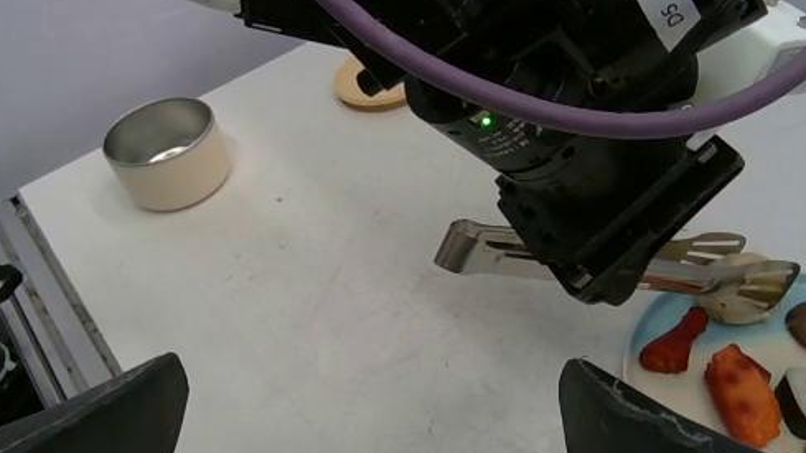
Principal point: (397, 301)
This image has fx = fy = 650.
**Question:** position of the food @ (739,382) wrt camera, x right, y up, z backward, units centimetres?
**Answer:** (22.1, -5.3, -41.4)

